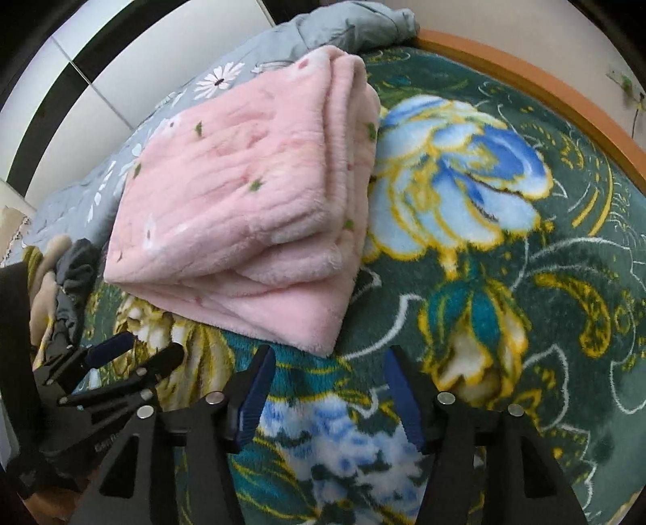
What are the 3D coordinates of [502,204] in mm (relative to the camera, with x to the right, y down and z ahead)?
(111, -50, 122)

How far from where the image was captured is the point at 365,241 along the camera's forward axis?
0.151 m

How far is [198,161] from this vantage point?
137 millimetres

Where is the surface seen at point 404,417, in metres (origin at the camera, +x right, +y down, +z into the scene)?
(0.028, 0.047, 0.076)

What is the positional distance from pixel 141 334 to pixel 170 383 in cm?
8.0

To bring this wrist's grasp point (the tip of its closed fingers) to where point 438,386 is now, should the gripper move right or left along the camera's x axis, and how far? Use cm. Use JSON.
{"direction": "right", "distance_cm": 5.3}

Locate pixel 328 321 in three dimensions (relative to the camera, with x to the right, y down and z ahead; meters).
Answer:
(0.001, 0.018, 0.120)

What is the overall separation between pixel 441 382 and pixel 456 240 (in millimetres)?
79

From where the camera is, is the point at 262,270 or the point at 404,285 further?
the point at 404,285

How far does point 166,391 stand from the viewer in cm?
16.0

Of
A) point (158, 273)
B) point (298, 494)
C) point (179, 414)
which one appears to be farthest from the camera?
point (158, 273)

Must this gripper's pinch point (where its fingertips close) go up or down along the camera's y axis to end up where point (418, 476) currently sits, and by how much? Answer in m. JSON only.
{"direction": "down", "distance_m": 0.058}

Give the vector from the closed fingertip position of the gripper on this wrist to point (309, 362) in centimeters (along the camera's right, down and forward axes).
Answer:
(-1.0, 0.7, 0.5)

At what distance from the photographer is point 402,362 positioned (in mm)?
93

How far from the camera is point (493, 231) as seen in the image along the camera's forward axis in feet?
0.391

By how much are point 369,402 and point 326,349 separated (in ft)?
0.116

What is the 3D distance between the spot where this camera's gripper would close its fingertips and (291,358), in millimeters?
25

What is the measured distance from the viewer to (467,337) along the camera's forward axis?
0.107 m

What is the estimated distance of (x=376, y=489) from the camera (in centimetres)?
9.2

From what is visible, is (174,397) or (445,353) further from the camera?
(174,397)

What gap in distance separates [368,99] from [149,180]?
205 millimetres

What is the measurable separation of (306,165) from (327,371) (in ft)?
0.334

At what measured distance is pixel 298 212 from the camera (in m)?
0.084

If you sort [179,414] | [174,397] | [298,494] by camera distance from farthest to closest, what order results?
[174,397] > [298,494] > [179,414]

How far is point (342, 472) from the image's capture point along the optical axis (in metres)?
0.102

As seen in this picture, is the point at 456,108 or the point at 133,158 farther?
the point at 133,158

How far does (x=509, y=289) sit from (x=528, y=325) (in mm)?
22
